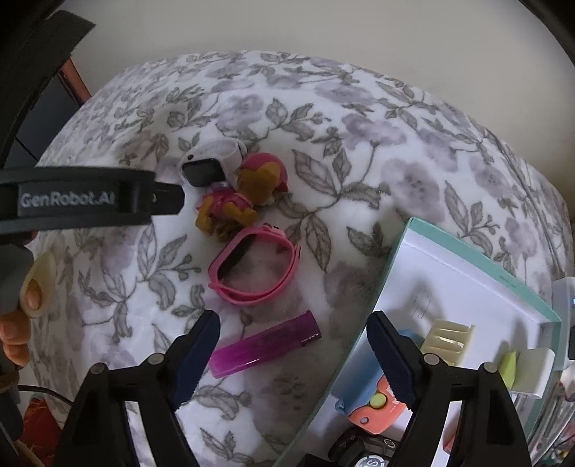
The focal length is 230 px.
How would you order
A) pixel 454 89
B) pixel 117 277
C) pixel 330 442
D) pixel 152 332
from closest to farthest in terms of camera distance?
pixel 330 442 < pixel 152 332 < pixel 117 277 < pixel 454 89

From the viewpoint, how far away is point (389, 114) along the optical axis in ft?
0.722

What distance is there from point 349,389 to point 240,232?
125mm

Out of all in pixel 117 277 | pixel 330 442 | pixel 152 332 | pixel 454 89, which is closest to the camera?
pixel 330 442

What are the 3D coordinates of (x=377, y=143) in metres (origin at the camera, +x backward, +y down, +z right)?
(-0.200, -0.091, 0.088)

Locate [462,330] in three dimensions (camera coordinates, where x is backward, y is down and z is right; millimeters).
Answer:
(-88, 50, 96)

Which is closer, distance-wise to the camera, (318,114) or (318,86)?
(318,114)

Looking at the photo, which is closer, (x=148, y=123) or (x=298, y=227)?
(x=298, y=227)

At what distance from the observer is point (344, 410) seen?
10.1cm

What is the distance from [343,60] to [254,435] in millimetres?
476

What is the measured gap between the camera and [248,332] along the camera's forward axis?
142 mm

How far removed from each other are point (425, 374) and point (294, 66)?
0.382m

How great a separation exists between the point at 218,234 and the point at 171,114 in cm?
22.0

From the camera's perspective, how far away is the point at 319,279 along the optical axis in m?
0.154

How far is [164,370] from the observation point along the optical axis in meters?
0.062

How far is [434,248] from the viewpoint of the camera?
5.68 inches

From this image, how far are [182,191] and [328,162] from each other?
127 millimetres

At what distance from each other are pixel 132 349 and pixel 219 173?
0.554 feet

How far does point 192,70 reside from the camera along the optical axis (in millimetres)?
319

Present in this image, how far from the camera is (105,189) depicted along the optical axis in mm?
53

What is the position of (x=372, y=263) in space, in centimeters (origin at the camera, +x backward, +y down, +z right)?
(-15.5, 2.1, 6.2)

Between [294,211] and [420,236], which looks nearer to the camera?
[420,236]

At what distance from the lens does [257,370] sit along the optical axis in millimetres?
131
